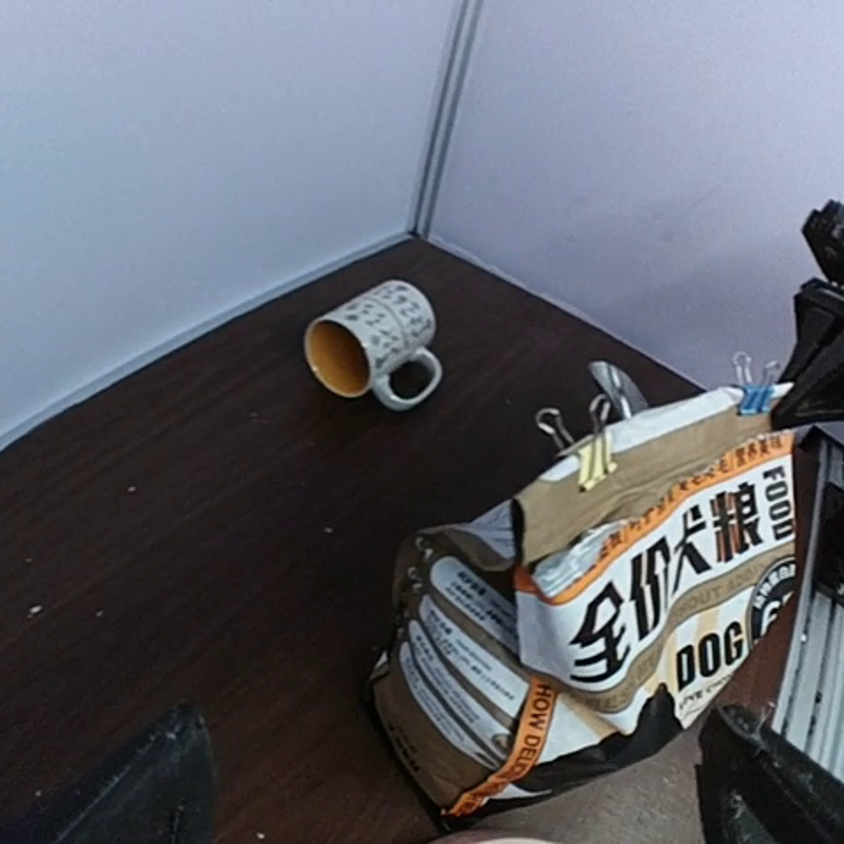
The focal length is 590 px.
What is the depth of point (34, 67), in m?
0.324
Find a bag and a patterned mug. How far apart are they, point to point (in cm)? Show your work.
Bag: at (574, 623), depth ≈ 21.4 cm
Patterned mug: at (356, 343), depth ≈ 60.0 cm
Gap across the image ≈ 22.2 cm
Depth gap = 60.0 − 21.4 = 38.6 cm
Total distance = √(gap across the image² + depth gap²) = √(22.2² + 38.6²) = 44.5 cm
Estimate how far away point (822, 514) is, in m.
0.634
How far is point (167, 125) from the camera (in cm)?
47.1
